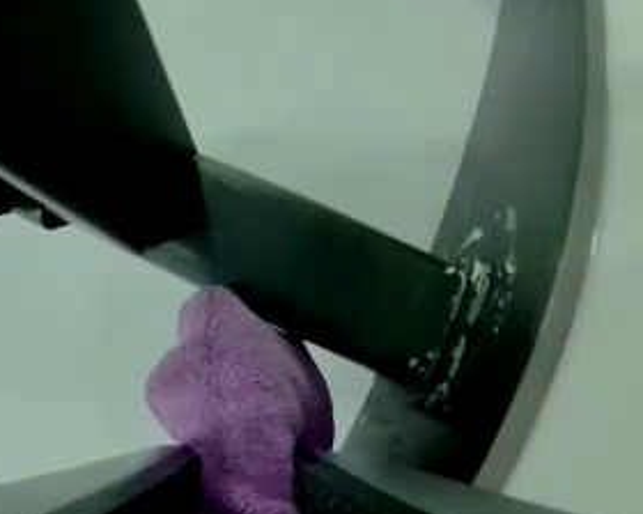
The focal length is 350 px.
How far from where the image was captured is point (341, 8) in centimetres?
20.8

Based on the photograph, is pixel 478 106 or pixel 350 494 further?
pixel 478 106

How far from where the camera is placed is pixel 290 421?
0.312 ft

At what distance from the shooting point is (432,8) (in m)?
0.218

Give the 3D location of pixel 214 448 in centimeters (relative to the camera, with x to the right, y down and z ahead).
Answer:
(-2.9, 5.5, 8.8)

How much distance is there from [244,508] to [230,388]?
0.035 meters

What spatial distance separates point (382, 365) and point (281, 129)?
0.458 feet

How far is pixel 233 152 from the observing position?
184mm

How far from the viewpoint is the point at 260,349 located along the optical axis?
10.0 cm

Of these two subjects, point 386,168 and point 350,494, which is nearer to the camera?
point 350,494

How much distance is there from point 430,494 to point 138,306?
155 millimetres

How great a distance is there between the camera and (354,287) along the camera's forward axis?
10.4 centimetres

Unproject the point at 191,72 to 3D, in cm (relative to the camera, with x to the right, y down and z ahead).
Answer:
(-7.5, -11.5, 18.9)

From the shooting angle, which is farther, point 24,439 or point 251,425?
point 24,439

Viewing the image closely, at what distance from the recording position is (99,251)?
0.540 feet

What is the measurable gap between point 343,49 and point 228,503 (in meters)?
0.236

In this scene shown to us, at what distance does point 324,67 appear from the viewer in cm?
19.8
